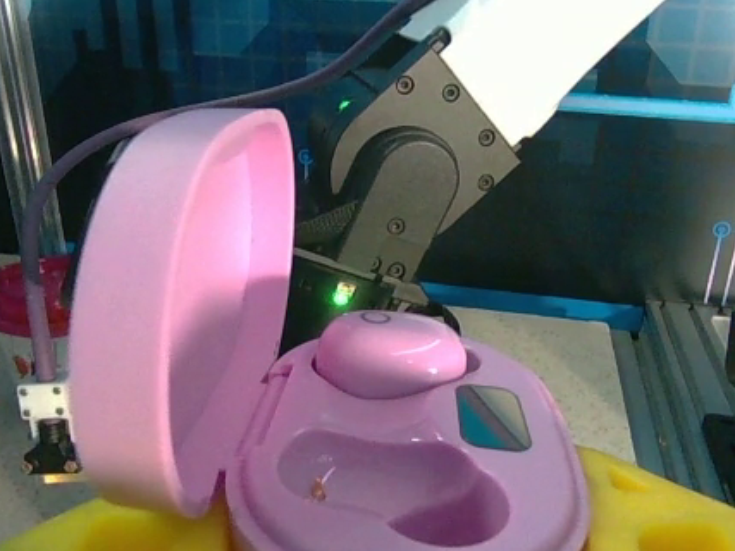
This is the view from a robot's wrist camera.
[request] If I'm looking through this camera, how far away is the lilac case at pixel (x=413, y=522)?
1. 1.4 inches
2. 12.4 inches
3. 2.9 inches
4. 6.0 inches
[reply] 3.
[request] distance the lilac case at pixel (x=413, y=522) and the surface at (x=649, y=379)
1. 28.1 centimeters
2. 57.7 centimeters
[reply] 2.
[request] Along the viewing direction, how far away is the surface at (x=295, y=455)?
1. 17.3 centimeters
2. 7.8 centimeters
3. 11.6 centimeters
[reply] 2.
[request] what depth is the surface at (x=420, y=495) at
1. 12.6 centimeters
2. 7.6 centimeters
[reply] 2.
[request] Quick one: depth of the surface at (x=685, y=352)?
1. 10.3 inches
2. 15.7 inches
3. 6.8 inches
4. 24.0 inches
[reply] 4.
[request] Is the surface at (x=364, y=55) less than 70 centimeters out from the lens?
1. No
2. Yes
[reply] 2.
